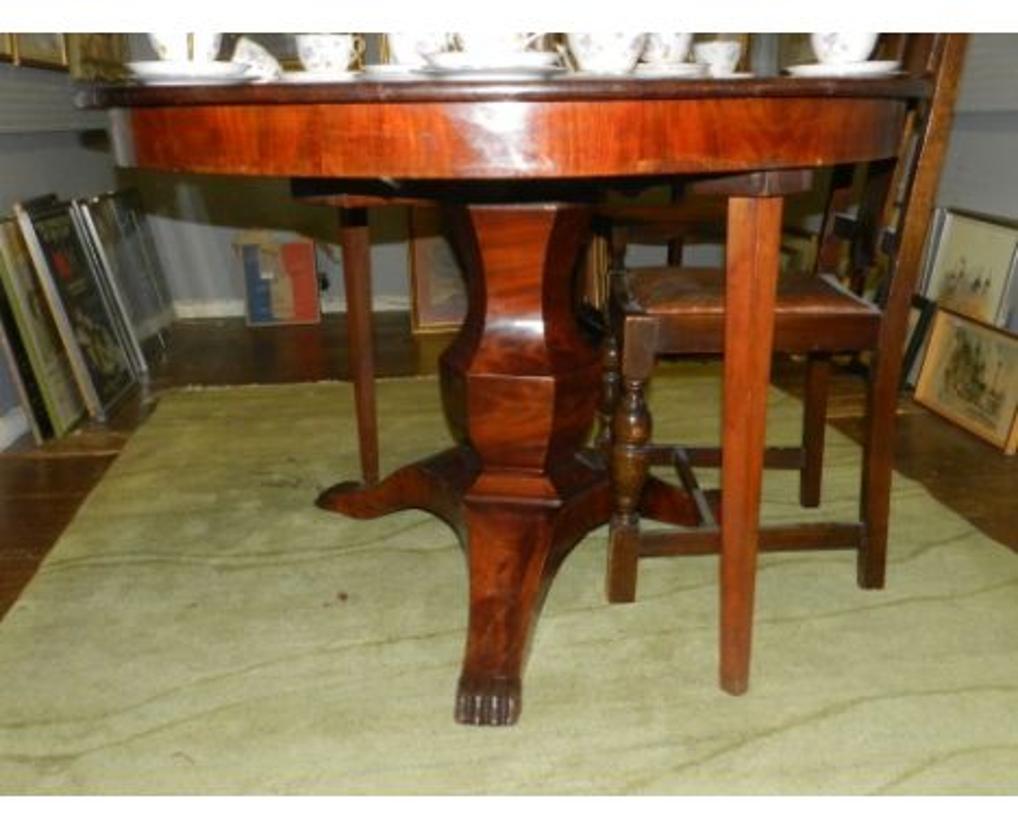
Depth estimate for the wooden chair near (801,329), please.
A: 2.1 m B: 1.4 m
A

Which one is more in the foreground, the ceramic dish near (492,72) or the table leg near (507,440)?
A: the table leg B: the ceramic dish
B

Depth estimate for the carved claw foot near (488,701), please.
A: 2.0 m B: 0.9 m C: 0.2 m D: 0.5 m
A

